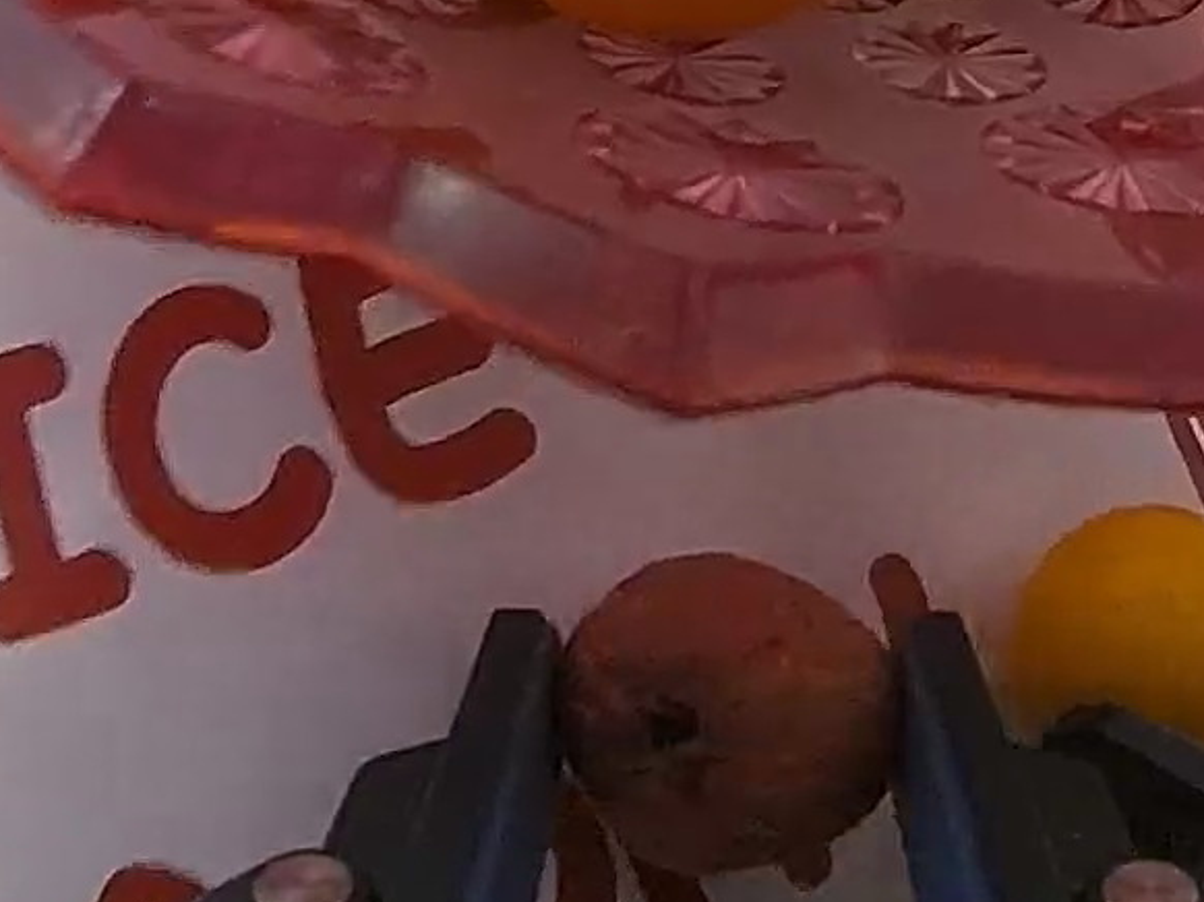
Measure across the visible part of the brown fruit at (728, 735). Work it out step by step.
Actual span ≈ 2.9 cm
Endpoints: (728, 555), (728, 872)
Span in the image = 872 - 555 = 317 px
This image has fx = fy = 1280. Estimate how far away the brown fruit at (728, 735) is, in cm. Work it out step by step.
Distance = focal length * actual span / span in the image = 1280 * 2.9 / 317 = 11.7 cm
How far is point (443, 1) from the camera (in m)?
0.12
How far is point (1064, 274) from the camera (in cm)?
8.8
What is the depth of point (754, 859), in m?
0.11
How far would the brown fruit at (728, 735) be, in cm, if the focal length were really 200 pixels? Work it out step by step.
Distance = focal length * actual span / span in the image = 200 * 2.9 / 317 = 1.8 cm
